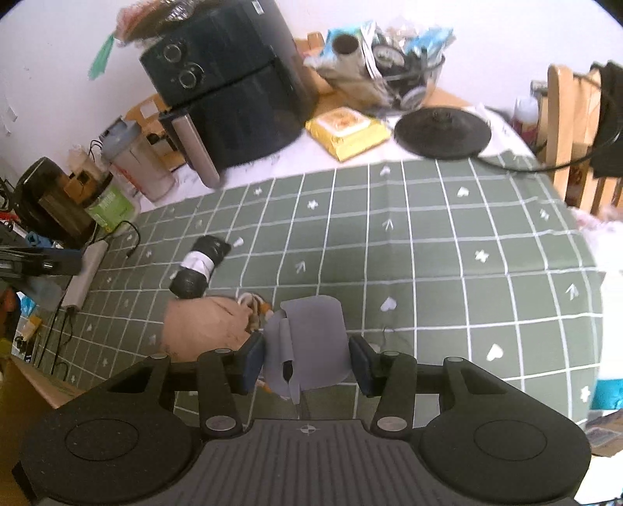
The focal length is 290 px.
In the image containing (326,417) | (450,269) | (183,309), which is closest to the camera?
(326,417)

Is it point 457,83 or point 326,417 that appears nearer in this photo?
point 326,417

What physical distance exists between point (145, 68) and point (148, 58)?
0.093 ft

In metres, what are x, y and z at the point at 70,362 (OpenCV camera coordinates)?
(-0.427, 0.165, 0.375)

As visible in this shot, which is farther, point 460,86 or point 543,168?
point 460,86

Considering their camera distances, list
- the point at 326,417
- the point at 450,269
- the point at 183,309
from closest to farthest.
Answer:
1. the point at 326,417
2. the point at 450,269
3. the point at 183,309

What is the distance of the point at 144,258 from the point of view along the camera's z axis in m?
0.450

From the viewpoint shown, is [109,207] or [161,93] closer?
[161,93]

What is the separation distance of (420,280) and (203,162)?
1.173 ft

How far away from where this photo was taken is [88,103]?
0.756m

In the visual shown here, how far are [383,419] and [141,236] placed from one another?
0.559 meters

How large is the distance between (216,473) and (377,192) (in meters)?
0.353

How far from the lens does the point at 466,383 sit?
0.239ft

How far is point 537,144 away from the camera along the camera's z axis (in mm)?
500

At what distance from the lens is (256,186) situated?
446 mm

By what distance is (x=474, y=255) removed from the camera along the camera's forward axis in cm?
25.9

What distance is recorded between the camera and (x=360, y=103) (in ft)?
1.425

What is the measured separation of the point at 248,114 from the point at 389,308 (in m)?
0.362

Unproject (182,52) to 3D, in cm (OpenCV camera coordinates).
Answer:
(-19.6, -34.1, 33.0)

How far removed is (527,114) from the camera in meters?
0.459

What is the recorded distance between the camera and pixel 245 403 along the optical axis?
0.837 feet

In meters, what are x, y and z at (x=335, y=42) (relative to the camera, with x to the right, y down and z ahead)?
(0.032, -0.272, 0.268)

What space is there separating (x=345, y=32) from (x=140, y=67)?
28.89 inches
